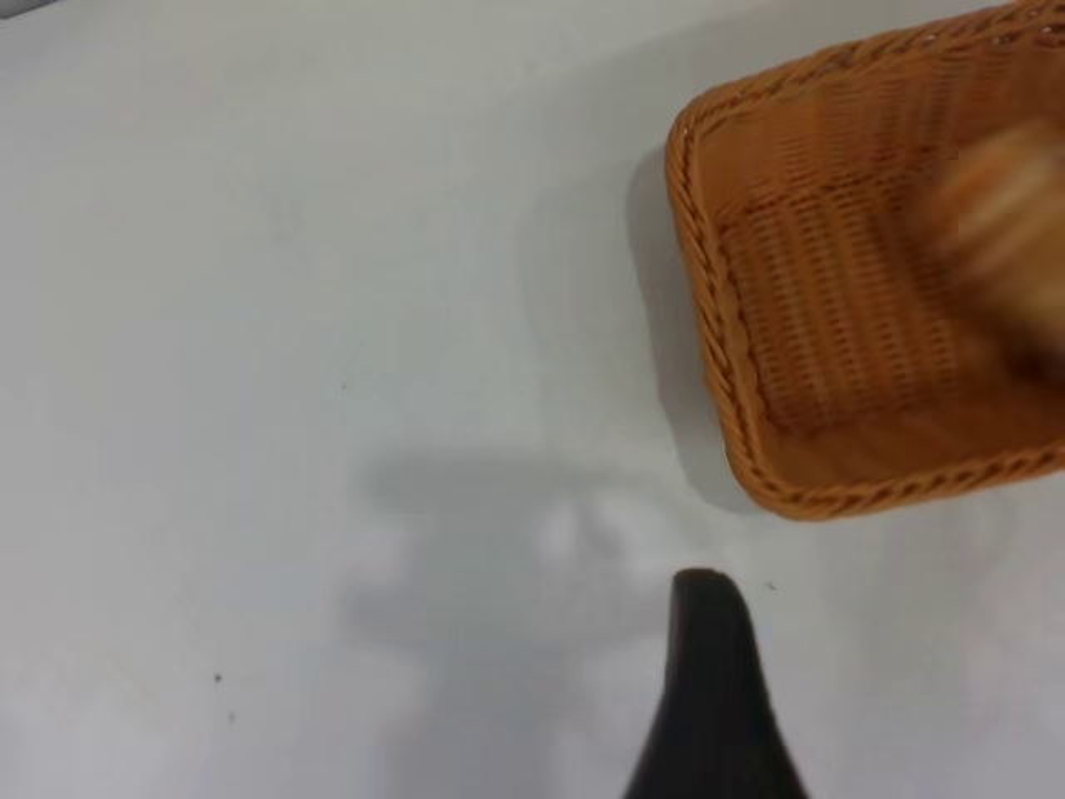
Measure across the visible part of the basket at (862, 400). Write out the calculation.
Actual size ≈ 20.7 cm
Opposite edges: (855, 44), (950, 495)
Size in pixels = √((950 − 855)² + (495 − 44)²) = 461 px
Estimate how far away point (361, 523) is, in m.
0.535
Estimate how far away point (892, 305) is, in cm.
53.3
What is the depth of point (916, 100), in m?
0.494
